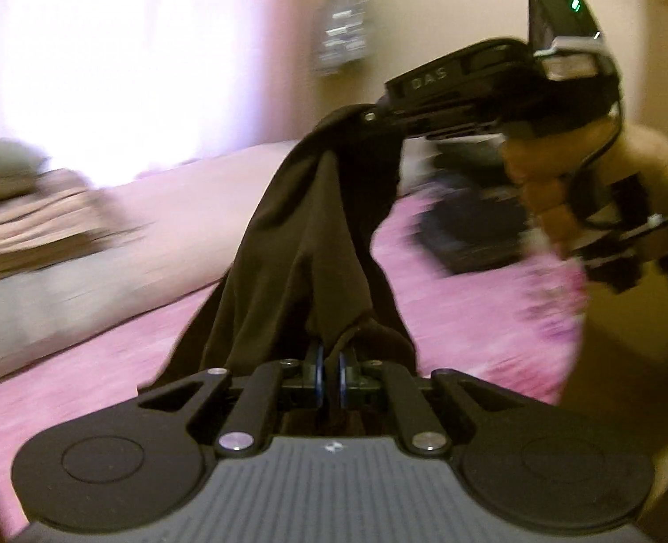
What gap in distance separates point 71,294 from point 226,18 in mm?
1945

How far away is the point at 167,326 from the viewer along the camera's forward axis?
616 mm

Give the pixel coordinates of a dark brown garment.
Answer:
(313, 231)

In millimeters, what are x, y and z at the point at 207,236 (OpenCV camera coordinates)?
(-300, -82, 737)

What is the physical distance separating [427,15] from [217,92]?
4.791 ft

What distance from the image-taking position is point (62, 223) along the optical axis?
56.1 cm

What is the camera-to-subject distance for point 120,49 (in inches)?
47.55

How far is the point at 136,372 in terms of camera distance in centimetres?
51.1

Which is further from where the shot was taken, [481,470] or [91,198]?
[91,198]

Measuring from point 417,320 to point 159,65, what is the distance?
1.918 meters

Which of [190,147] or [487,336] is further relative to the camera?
[190,147]

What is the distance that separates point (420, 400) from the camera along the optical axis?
78mm

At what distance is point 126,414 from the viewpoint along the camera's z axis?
0.203 ft

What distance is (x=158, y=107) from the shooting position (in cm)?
156.7

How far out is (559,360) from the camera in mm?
617

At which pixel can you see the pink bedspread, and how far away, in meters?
(118, 364), 0.518 meters

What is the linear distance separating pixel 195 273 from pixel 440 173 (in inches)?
29.74

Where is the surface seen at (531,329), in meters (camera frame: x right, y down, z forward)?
(0.488, 0.144, 0.700)

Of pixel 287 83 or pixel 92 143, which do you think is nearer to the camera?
pixel 92 143
